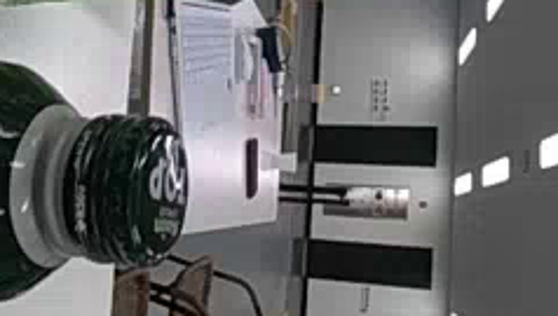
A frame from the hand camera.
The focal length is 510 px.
In terms of distance from the camera, by what margin does the spot at (266, 78) exceed the spot at (137, 239)?
Options: 0.318 metres | 0.652 metres | 1.337 metres
1.337 metres

What's the length of the vector from the spot at (76, 270) to the spot at (113, 136)?
Options: 0.443 metres | 0.799 metres | 0.136 metres | 0.246 metres
0.246 metres

What's the straight distance from the spot at (216, 55) over to the spot at (146, 239)?
Options: 1.355 metres | 3.004 metres | 0.910 metres | 2.017 metres
0.910 metres

